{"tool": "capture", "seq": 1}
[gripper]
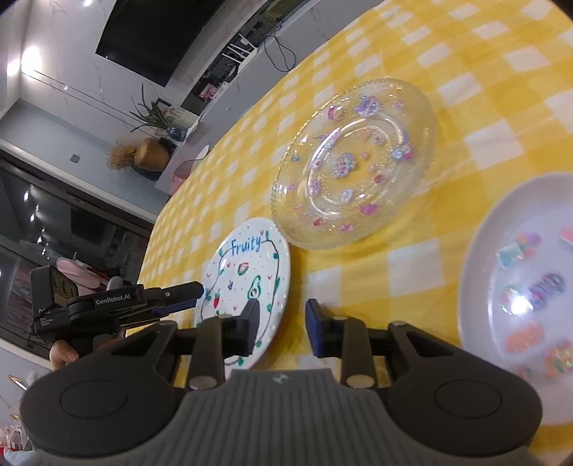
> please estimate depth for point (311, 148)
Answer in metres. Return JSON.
{"result_m": 0.230}
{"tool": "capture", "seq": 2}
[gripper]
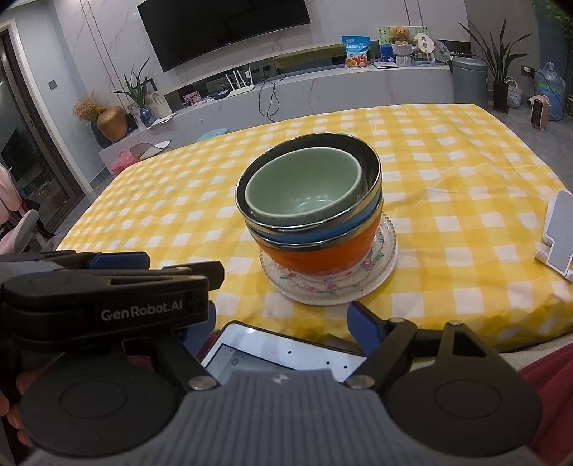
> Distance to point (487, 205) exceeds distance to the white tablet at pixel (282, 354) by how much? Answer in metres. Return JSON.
{"result_m": 0.085}
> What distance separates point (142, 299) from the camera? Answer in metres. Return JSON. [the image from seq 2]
{"result_m": 0.077}
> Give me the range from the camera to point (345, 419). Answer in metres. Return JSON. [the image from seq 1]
{"result_m": 0.043}
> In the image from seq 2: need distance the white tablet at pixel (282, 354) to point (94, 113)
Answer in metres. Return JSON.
{"result_m": 2.826}
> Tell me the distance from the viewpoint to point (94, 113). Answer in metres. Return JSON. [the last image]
{"result_m": 1.902}
